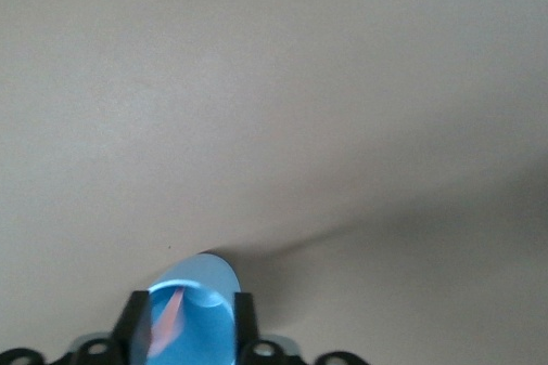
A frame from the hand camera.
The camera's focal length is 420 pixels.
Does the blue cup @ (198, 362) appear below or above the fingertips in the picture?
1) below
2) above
1)
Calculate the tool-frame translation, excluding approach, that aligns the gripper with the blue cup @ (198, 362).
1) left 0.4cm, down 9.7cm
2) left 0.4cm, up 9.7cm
1)
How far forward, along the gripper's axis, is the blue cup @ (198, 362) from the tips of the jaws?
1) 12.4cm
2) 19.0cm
1)
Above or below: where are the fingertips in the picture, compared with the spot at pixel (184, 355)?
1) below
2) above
2)
